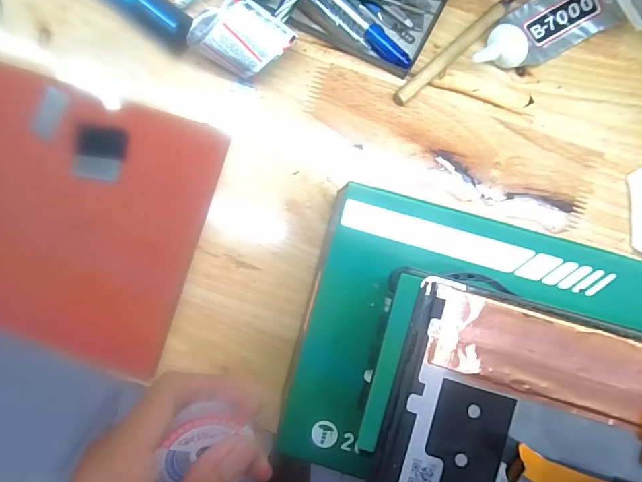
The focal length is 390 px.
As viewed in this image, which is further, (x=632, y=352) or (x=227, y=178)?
(x=227, y=178)

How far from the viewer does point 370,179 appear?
300 mm

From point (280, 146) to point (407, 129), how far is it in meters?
0.10

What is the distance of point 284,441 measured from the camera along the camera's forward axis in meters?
0.21

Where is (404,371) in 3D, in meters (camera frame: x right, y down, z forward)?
(0.033, 0.052, 0.170)

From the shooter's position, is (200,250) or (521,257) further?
(200,250)

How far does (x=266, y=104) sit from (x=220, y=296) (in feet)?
0.50

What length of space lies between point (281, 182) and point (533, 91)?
20.0 centimetres

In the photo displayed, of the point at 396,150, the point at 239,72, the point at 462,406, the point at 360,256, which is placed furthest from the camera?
the point at 396,150

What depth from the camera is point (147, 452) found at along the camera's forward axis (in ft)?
0.54

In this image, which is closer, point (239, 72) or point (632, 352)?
point (632, 352)

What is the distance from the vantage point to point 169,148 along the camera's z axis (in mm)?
287

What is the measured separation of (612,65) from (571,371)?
0.829 ft

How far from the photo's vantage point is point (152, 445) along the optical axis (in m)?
0.17

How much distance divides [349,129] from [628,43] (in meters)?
0.22

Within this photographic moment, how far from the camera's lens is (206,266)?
297 mm

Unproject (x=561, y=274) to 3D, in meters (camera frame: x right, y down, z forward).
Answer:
(0.121, 0.016, 0.214)

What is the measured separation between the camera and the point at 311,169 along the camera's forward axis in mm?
295

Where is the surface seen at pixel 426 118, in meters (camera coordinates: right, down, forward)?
(0.078, -0.093, 0.298)

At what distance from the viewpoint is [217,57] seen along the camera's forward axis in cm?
25.7

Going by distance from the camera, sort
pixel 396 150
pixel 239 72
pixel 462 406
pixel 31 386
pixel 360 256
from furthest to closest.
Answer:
pixel 31 386 → pixel 396 150 → pixel 239 72 → pixel 360 256 → pixel 462 406

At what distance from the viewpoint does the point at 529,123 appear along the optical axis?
301 millimetres

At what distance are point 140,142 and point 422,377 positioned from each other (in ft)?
0.81
